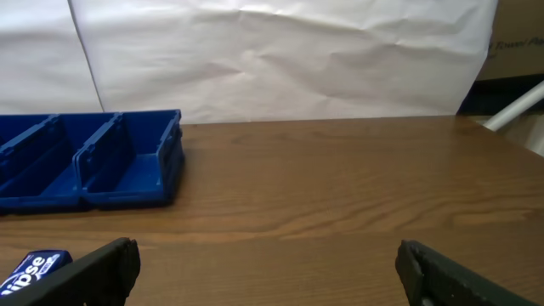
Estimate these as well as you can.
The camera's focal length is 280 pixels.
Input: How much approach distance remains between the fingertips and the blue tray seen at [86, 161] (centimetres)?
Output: 21.8
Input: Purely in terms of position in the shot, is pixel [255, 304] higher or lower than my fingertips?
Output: lower
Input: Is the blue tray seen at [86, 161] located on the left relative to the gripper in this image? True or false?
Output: true
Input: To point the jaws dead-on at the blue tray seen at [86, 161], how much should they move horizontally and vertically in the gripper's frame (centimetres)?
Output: left 23.0; down 9.3
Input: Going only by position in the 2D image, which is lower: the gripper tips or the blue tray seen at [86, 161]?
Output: the gripper tips
